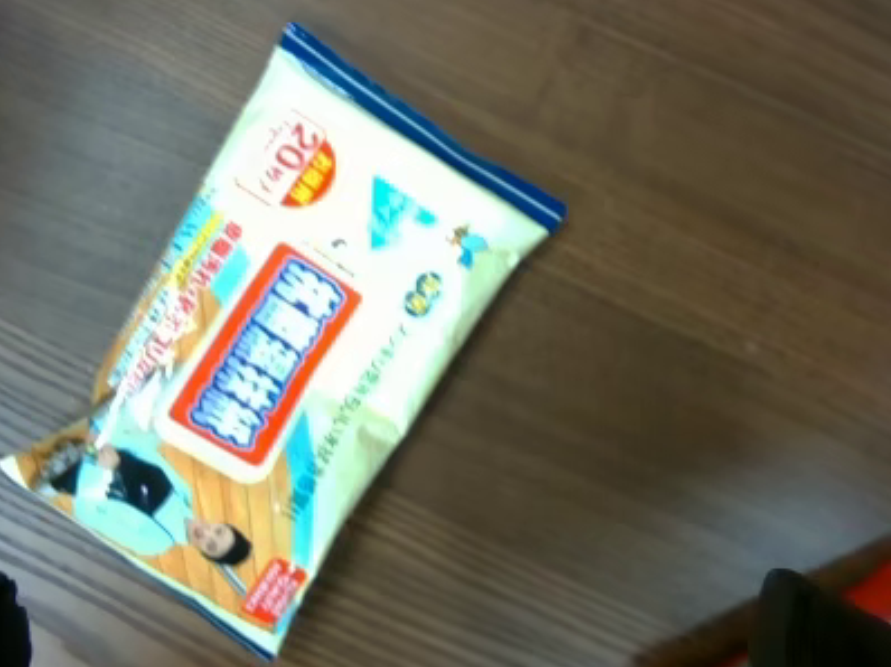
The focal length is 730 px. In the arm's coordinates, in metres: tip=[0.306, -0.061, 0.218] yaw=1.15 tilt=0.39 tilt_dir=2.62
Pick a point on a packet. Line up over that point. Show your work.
Packet: at (352, 240)
Spot straight below the gripper: (364, 403)
Offset right in the image ~ -0.005 m
Offset up in the image ~ 0.067 m
Image right, in the arm's axes = (cos(yaw), sin(yaw)) = (cos(1.15), sin(1.15)) = (0.408, 0.913)
Image up, in the arm's axes = (-sin(yaw), cos(yaw)) = (-0.913, 0.408)
Move = offset right * image right + offset up * image up = -0.005 * (0.408, 0.913) + 0.067 * (-0.913, 0.408) = (-0.063, 0.023) m
Goal = tip + move = (0.306, -0.061) + (-0.063, 0.023) = (0.243, -0.038) m
Distance to move = sqrt((-0.063)**2 + 0.023**2) = 0.067 m
Lined up before moving (within 0.02 m)? 0.067 >= 0.02, so no
